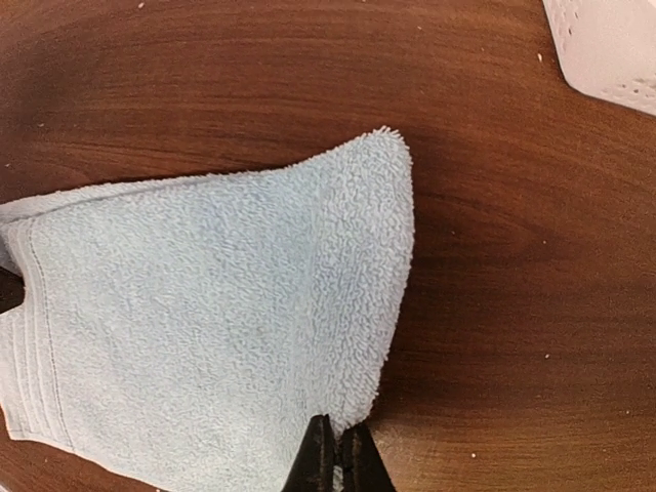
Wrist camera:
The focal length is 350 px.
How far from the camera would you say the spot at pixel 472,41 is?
16 centimeters
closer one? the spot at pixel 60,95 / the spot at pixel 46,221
the spot at pixel 46,221
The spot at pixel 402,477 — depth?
14 centimeters
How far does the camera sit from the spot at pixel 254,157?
16 centimeters
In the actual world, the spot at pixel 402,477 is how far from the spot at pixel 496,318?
9 centimeters
